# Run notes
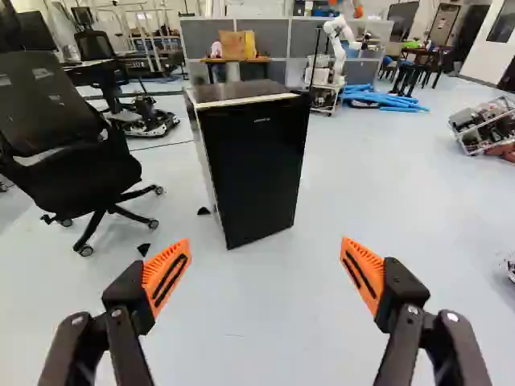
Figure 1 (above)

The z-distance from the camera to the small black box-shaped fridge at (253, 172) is 88 centimetres.
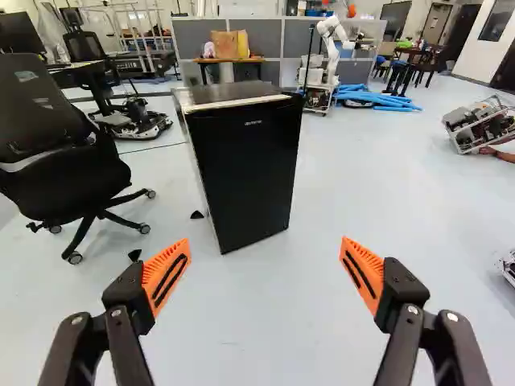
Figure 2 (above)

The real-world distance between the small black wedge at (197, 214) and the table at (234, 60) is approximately 229 centimetres.
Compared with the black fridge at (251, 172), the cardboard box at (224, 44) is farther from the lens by 153 centimetres.
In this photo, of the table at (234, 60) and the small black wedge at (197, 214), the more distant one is the table.
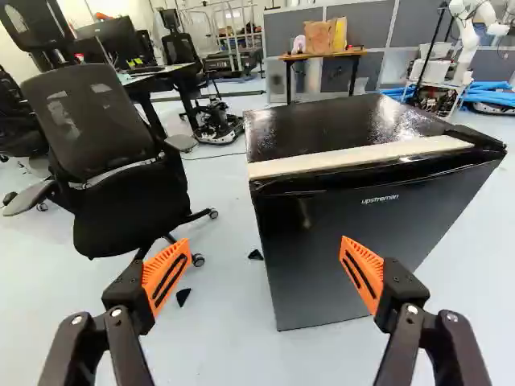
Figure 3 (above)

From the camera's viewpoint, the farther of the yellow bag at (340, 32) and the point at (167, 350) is the yellow bag at (340, 32).
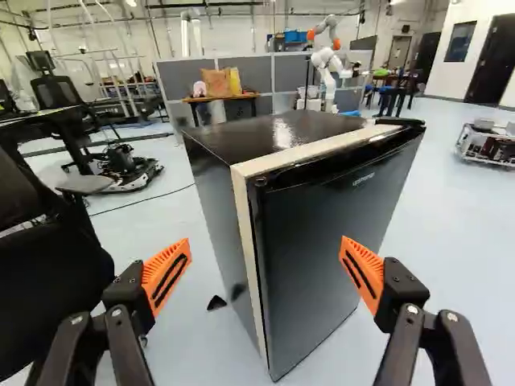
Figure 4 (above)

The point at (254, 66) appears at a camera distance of 273 centimetres.
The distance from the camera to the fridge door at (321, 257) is 42 centimetres.
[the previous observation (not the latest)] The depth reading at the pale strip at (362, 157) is 34 centimetres.
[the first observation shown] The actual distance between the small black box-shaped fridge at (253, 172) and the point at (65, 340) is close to 82 centimetres.
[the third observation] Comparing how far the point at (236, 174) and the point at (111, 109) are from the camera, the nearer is the point at (111, 109).
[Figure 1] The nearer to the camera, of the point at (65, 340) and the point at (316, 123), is the point at (65, 340).
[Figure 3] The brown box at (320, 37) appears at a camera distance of 200 centimetres.
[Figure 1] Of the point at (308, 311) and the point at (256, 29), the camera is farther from the point at (256, 29).
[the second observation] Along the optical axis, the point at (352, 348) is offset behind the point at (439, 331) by 70 centimetres.
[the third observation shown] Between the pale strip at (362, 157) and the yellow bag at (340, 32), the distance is 254 centimetres.
